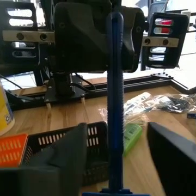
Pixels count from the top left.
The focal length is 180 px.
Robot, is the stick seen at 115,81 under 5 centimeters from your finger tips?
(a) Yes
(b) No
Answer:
a
